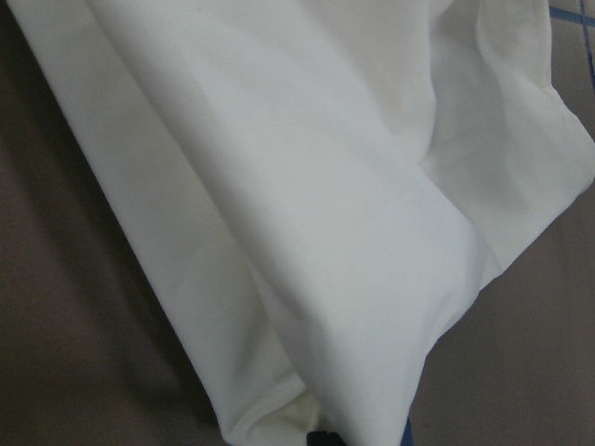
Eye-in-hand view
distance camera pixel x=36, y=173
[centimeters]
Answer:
That's 13.5 centimeters.
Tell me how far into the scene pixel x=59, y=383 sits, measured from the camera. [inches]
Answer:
Around 5.3 inches.
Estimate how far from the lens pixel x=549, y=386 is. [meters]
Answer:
Roughly 0.341 meters from the viewpoint.
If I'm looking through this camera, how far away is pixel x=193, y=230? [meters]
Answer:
It's roughly 0.165 meters from the lens.
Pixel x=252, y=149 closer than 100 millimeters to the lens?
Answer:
No
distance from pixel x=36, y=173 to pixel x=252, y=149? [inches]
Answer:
That's roughly 2.7 inches.
